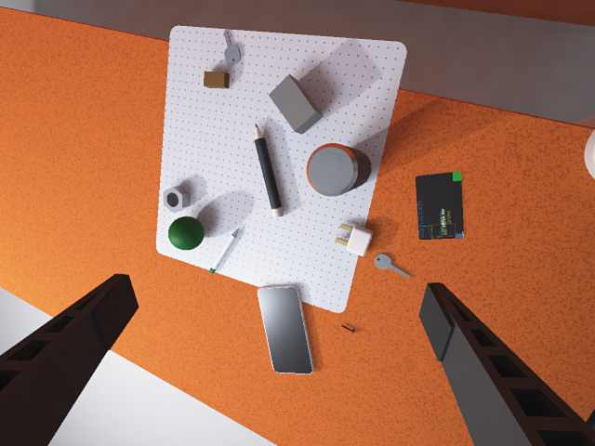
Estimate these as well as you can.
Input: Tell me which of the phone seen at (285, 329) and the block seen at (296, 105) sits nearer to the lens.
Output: block
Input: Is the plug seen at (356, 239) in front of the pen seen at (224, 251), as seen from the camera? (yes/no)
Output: Yes.
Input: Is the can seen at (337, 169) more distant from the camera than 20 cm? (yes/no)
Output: Yes.
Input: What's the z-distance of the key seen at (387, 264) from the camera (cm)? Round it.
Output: 43
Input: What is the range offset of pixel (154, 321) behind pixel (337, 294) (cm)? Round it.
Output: 14
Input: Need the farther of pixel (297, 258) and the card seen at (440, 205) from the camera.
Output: pixel (297, 258)
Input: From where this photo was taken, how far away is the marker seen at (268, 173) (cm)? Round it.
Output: 45
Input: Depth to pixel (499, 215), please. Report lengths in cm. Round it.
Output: 38
